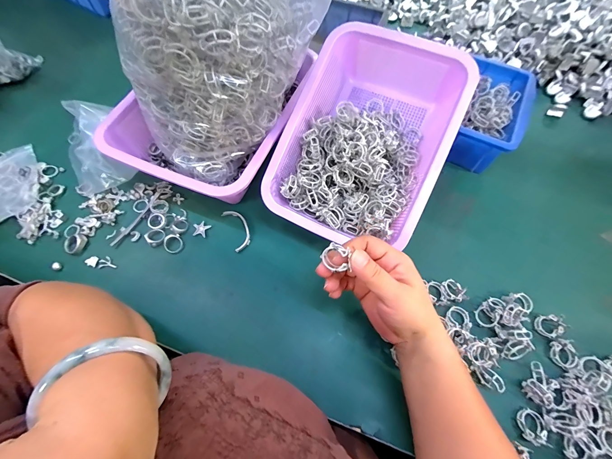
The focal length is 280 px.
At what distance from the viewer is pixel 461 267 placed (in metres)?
0.396

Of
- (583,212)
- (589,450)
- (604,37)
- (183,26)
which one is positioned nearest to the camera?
(183,26)

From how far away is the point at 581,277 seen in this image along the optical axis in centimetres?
38.3

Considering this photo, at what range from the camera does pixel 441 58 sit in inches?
13.79

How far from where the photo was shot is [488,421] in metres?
0.249

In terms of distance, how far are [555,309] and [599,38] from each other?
49.6 centimetres

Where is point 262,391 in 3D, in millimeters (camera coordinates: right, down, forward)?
(-42, 157, 273)

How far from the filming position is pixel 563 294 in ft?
1.230

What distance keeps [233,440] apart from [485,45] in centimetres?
71.0

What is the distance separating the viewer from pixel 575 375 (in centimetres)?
31.8

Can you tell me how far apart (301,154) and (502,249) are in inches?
12.63

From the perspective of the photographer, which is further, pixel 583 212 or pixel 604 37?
pixel 604 37

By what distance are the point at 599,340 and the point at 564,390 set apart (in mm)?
89

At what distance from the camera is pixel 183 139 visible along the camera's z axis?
13.66 inches

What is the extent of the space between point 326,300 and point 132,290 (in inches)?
9.86

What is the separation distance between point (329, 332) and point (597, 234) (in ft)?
1.358

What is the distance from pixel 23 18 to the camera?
647 mm

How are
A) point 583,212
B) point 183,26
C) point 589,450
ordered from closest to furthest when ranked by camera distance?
point 183,26 → point 589,450 → point 583,212

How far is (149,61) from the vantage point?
25.4cm

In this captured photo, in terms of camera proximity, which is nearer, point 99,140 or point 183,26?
point 183,26

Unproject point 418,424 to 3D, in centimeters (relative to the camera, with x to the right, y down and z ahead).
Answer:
(10.6, 18.4, 26.6)

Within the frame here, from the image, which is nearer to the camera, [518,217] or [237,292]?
[237,292]

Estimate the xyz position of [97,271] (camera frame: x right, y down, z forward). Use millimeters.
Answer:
(-274, 56, 371)
